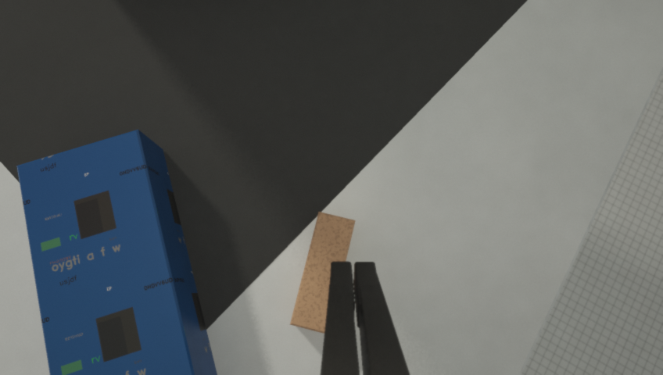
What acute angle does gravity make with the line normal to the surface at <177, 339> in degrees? 0°.
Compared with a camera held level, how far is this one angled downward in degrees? 77°.
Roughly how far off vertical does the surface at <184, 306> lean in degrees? 0°.
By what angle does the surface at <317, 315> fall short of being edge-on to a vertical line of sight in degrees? 90°.
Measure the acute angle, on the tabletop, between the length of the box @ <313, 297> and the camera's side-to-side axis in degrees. 76°.
